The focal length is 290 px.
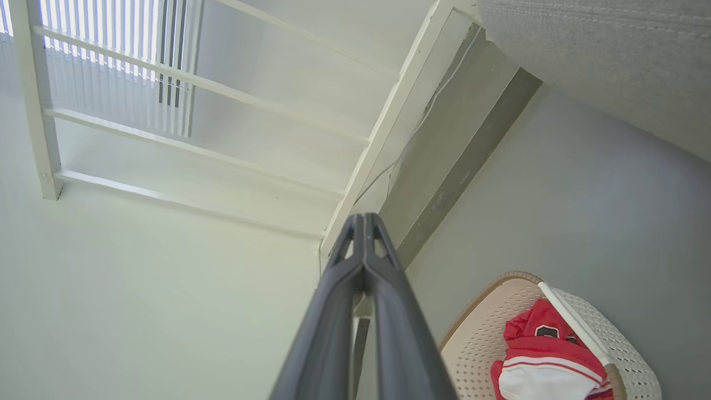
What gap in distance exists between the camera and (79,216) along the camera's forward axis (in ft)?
2.657

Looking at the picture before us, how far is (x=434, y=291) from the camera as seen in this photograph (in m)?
0.767

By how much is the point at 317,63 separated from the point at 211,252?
70.5cm

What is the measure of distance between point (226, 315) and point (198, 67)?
2.597ft

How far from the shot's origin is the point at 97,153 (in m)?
0.839

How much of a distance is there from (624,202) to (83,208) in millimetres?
1282

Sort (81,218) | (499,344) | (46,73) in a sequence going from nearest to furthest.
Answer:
(499,344) → (46,73) → (81,218)

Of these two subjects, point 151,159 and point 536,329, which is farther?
point 151,159

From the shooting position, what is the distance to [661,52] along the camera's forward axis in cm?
15.7

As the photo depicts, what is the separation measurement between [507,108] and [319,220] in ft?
2.255

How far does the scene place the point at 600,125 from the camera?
1.548 feet

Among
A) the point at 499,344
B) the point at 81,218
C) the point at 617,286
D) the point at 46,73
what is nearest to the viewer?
the point at 617,286

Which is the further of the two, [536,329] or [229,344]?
[229,344]

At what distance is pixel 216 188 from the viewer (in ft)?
3.116

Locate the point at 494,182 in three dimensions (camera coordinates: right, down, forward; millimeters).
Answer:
(330, -40, 669)

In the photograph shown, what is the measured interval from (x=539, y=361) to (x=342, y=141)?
847 millimetres

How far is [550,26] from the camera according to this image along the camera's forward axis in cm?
24.2

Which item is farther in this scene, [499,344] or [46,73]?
[46,73]

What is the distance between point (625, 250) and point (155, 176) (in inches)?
45.27

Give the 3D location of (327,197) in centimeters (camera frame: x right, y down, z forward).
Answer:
(-10.3, -1.0, 107.8)

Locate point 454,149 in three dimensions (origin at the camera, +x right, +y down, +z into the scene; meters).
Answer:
(0.258, -0.131, 0.736)

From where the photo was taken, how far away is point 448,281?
72.8 cm

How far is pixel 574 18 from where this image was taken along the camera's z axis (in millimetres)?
212
